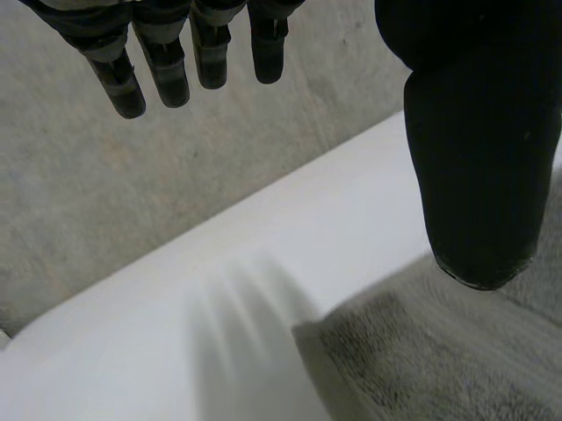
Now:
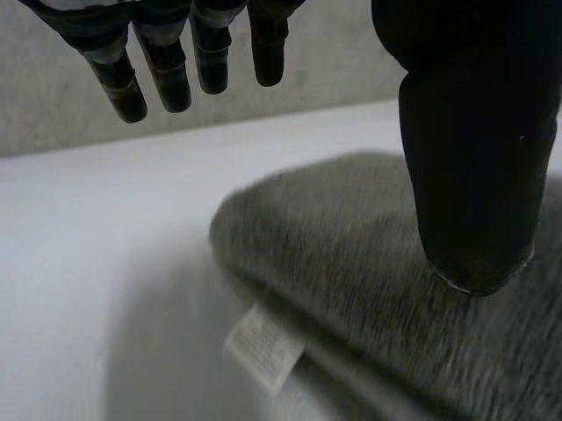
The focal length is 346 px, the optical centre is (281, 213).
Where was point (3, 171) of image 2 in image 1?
[174, 259]
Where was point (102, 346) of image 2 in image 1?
out of view
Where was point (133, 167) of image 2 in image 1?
[316, 207]
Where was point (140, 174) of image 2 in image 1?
[337, 211]
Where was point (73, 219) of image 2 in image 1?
[338, 279]
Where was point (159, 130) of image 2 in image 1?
[288, 168]
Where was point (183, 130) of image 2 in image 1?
[310, 160]
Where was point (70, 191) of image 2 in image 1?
[282, 253]
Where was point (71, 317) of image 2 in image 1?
out of view
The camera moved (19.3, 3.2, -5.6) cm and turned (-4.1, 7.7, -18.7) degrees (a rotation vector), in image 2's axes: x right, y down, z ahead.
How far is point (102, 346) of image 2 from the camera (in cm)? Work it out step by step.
Match in image 1: out of view, so can't triangulate
Depth ≈ 18.7 cm
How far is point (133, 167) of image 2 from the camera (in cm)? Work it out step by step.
Match in image 1: (316, 207)
Lens distortion: small
Without the rotation = (316, 207) rotated by (4.1, -7.7, 18.7) degrees = (274, 187)
Parallax in x = 274 − 133 = 141 px
Pixels from centre = 274 − 281 = -7 px
Depth = (focal length × move right − pixels from centre × move ahead) / parallax = (346 × 19.3 − (-7) × (-5.6)) / 141 = (6677.8 − 39.2) / 141 = 6638.6 / 141 = 47.1 cm
